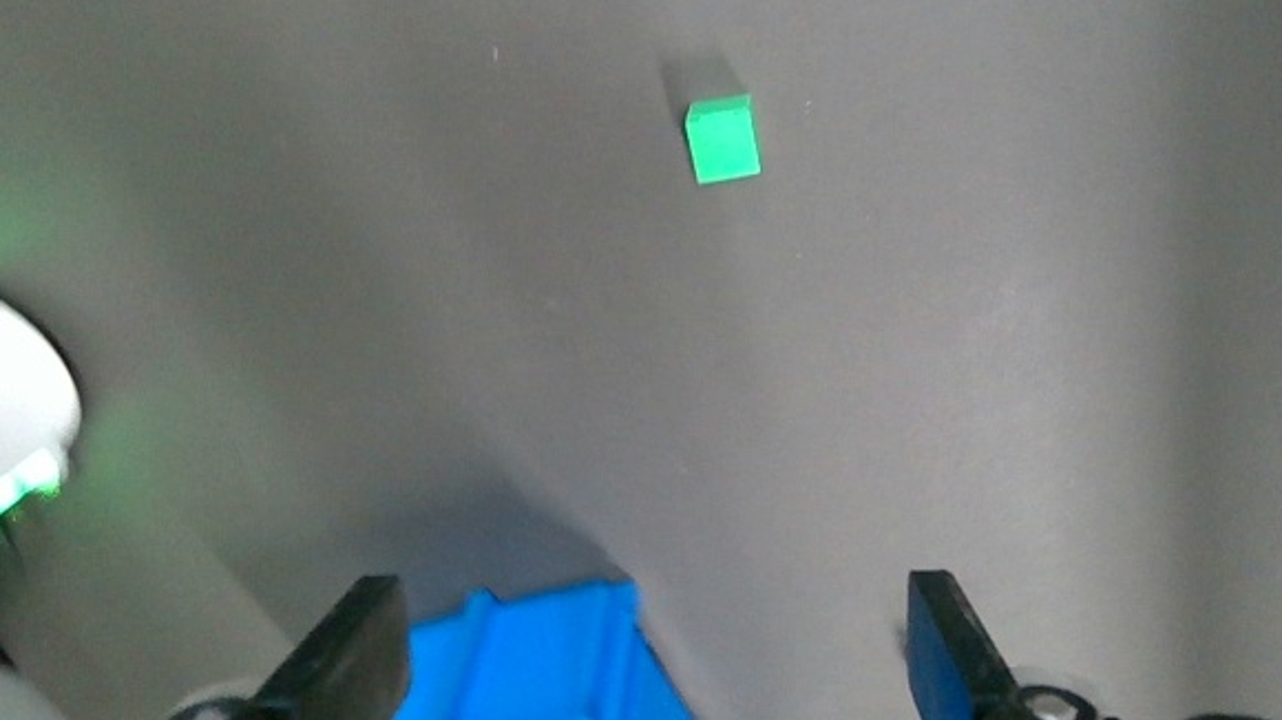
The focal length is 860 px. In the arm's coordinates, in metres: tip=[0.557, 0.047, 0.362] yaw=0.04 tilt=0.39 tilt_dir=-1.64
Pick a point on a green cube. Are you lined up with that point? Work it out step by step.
Green cube: at (719, 124)
Where the gripper would land: (718, 135)
Offset right in the picture ≈ 0.000 m
Offset up in the picture ≈ 0.006 m
Picture right, in the arm's axes = (cos(yaw), sin(yaw)) = (cos(0.04), sin(0.04)) = (0.999, 0.040)
Picture up, in the arm's axes = (-sin(yaw), cos(yaw)) = (-0.040, 0.999)
Move = offset right × picture right + offset up × picture up = 0.000 × (0.999, 0.040) + 0.006 × (-0.040, 0.999) = (0.000, 0.006) m
New position = tip + move = (0.557, 0.047) + (0.000, 0.006) = (0.557, 0.053) m
Distance to move = √(0.000² + 0.006²) = 0.006 m
Lined up (within 0.02 m)? 0.006 < 0.02, so yes
